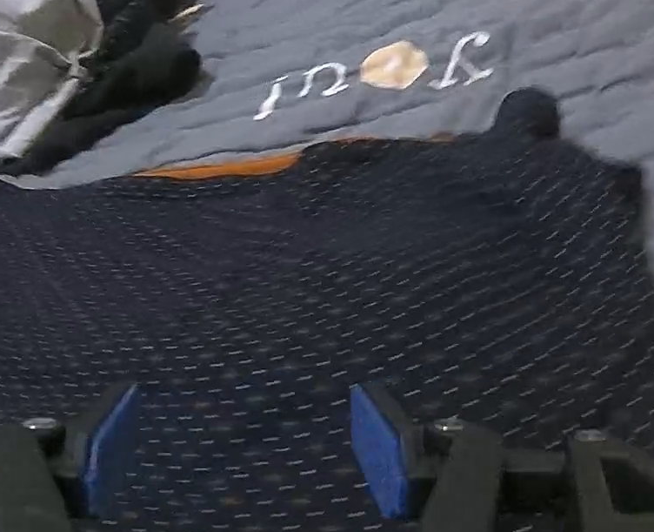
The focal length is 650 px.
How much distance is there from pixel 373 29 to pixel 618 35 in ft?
0.789

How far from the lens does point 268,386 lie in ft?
0.780

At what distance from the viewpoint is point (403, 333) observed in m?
0.237

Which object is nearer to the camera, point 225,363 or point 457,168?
point 225,363

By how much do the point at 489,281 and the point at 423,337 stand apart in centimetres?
3.8

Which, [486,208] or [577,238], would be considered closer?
[577,238]

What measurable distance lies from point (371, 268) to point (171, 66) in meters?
0.401

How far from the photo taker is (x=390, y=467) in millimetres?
99

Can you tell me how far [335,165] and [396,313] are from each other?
153 millimetres

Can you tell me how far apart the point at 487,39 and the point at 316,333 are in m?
0.357

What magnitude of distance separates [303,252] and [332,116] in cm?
20.1

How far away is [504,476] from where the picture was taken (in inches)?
3.46

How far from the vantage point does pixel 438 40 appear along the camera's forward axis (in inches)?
20.73

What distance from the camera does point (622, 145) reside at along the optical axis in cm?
35.0

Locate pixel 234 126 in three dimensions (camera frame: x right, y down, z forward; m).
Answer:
(-0.073, -0.111, 0.506)

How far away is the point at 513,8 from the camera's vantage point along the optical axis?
1.806 ft

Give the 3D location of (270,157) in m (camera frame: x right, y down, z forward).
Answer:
(-0.040, -0.077, 0.456)

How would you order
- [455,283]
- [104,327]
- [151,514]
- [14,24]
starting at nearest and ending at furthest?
1. [151,514]
2. [455,283]
3. [104,327]
4. [14,24]

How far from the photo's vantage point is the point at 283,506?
0.653 feet

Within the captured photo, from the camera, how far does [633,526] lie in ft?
0.210

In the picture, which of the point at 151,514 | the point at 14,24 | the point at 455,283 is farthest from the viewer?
the point at 14,24

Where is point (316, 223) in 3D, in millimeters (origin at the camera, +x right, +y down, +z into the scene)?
(-6, -22, 333)

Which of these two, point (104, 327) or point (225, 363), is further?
point (104, 327)
